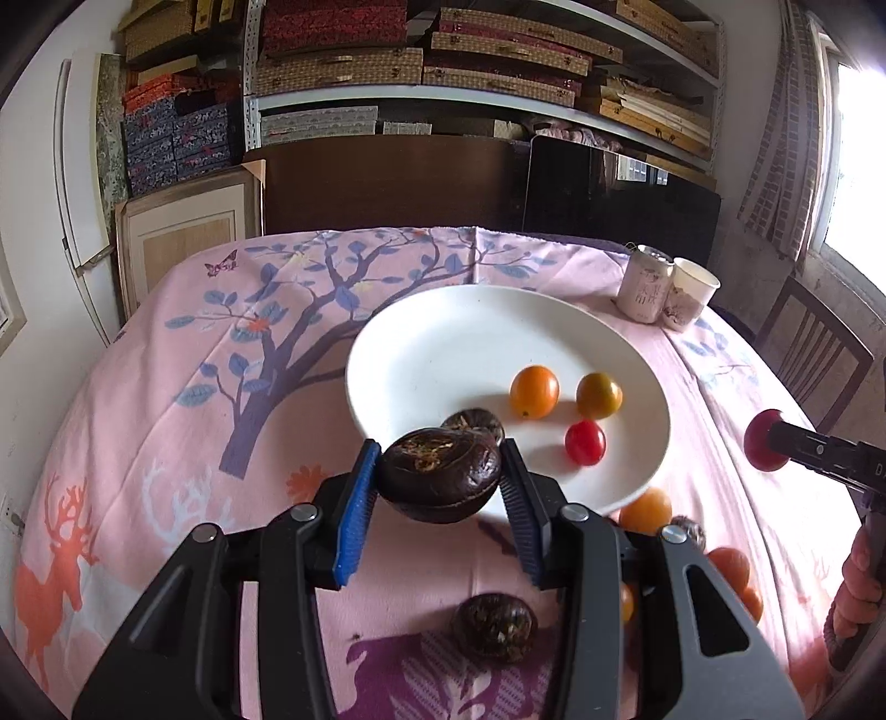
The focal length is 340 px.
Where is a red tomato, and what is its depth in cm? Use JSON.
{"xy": [585, 441], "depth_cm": 20.5}
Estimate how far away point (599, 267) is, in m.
0.495
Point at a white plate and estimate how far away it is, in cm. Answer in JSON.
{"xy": [443, 333], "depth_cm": 31.3}
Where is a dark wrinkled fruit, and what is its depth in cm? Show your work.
Pixel: (441, 475)
Endpoints: (380, 471), (498, 479)
Apparent size = √((498 - 380)² + (479 - 471)²) = 118 px
Real size ≈ 3.7 cm
Distance = focal length · real size / apparent size = 340 · 3.7 / 118 = 10.7 cm
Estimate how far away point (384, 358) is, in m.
0.268
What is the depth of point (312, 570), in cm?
6.2
